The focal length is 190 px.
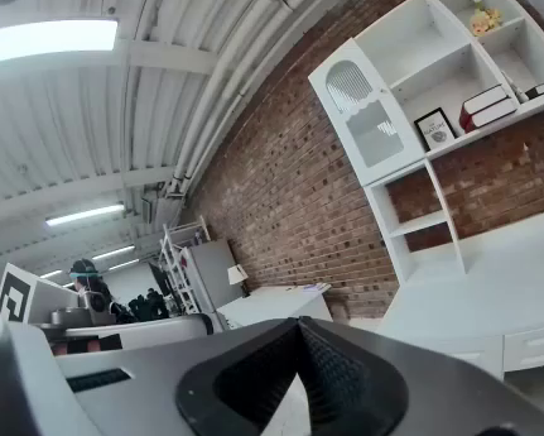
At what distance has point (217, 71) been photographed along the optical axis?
1295 mm

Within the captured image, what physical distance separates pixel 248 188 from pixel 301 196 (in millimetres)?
747

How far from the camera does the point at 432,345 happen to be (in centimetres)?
36.0

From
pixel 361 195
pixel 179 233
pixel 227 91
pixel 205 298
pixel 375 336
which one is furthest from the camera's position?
pixel 179 233

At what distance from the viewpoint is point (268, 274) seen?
2134 mm

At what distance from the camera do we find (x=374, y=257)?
1.127 metres

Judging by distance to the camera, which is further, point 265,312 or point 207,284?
point 207,284

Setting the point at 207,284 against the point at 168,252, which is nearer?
the point at 207,284

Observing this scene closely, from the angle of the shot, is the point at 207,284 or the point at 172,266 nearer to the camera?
the point at 207,284

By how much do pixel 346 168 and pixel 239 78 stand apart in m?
1.172

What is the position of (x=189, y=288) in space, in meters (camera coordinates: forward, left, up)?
(2.584, 1.193, -0.990)

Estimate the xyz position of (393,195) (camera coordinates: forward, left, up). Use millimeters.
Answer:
(955, -689, 139)

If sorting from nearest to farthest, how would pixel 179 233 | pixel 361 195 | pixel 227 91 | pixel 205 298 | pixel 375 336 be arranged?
pixel 375 336, pixel 361 195, pixel 227 91, pixel 205 298, pixel 179 233

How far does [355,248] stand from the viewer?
122.9 cm

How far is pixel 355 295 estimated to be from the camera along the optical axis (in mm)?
1294

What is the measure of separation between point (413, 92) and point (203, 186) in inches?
114.50

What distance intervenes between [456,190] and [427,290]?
54.7cm

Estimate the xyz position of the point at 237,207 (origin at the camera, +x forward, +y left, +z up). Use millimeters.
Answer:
(2305, 410, 122)

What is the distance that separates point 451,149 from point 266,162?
1432 mm

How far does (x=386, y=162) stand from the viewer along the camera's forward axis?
0.685 metres

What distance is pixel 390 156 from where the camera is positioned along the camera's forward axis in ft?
2.193

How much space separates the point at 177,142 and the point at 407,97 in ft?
9.075

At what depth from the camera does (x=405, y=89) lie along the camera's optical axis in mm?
617
